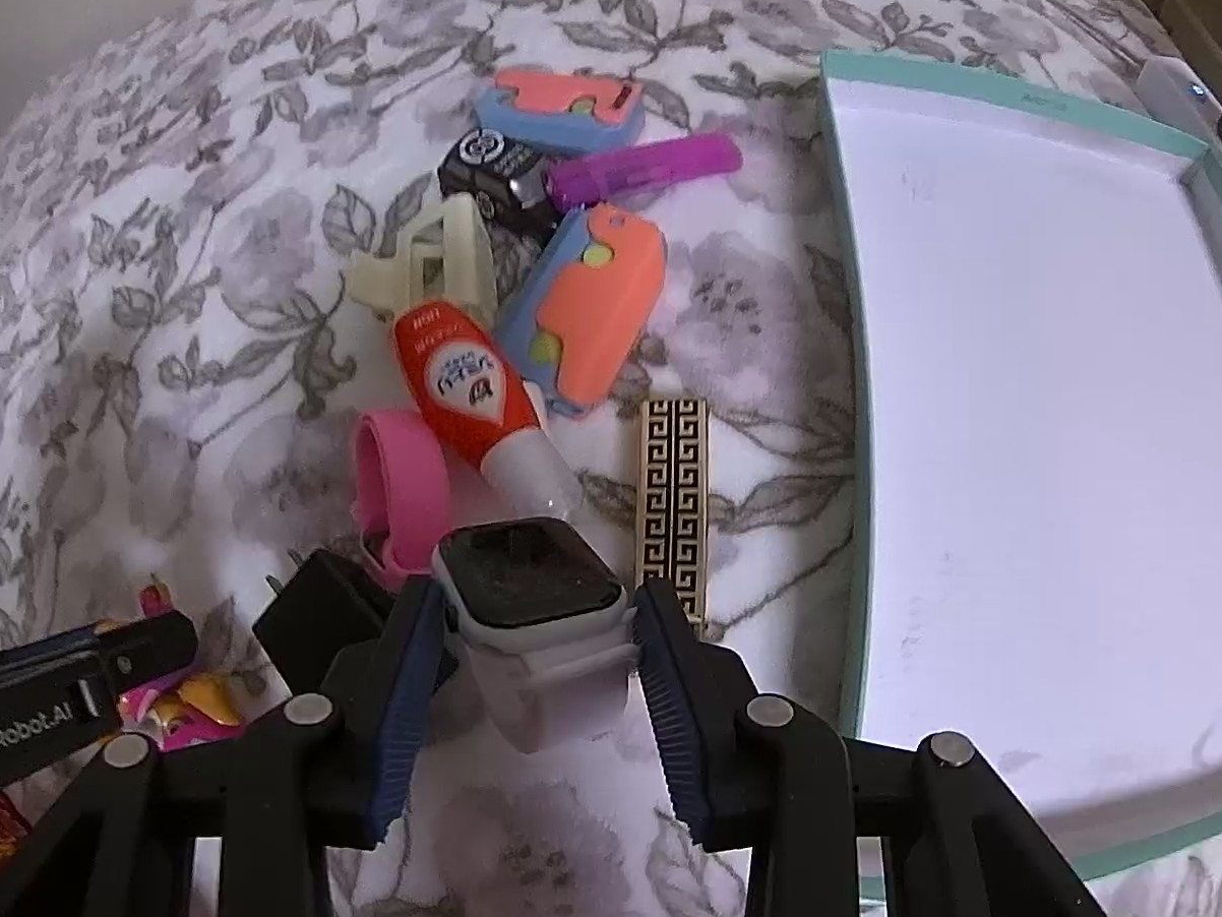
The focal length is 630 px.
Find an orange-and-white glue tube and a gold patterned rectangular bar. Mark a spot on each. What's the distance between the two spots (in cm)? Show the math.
Orange-and-white glue tube: at (466, 387), depth ≈ 16.6 cm
Gold patterned rectangular bar: at (669, 535), depth ≈ 17.0 cm
Difference across the image ≈ 6.9 cm
Depth difference = 17.0 − 16.6 = 0.4 cm
Straight-line distance = √(difference across the image² + depth difference²) = √(6.9² + 0.4²) = 6.9 cm
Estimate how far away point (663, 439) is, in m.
0.181
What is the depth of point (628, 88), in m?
0.232
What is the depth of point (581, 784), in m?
0.161
